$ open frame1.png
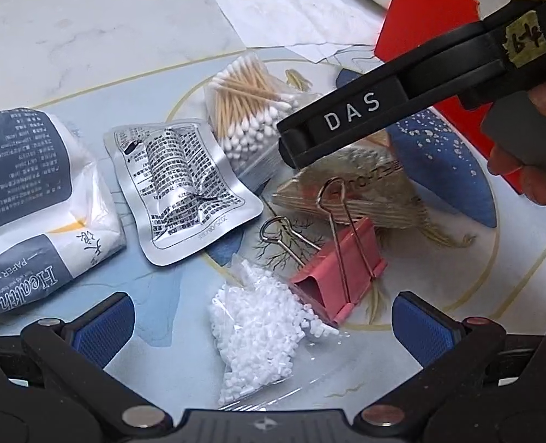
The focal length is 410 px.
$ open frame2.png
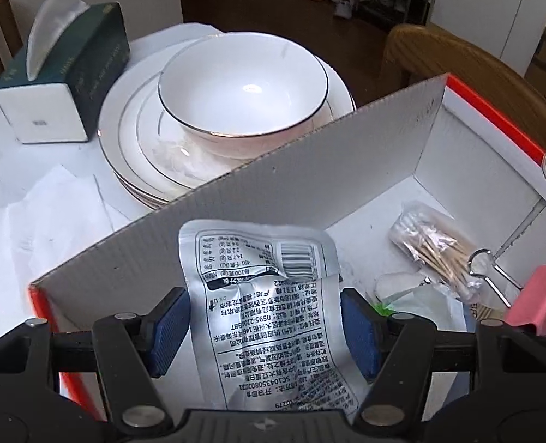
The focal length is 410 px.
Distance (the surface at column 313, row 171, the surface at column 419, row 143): 11.0 centimetres
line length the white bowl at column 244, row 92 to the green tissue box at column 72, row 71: 15.2 centimetres
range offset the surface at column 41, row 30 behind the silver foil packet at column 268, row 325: 14.2 centimetres
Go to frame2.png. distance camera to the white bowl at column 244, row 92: 29.9 centimetres
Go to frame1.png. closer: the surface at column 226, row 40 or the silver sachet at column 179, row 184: the silver sachet at column 179, row 184
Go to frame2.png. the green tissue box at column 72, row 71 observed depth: 30.2 centimetres
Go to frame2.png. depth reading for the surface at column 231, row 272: 16.1 centimetres
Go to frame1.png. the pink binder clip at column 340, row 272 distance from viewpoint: 19.5 centimetres
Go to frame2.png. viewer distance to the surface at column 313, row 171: 23.5 centimetres
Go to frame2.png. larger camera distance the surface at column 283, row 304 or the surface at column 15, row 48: the surface at column 15, row 48
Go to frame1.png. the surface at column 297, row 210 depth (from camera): 22.5 centimetres
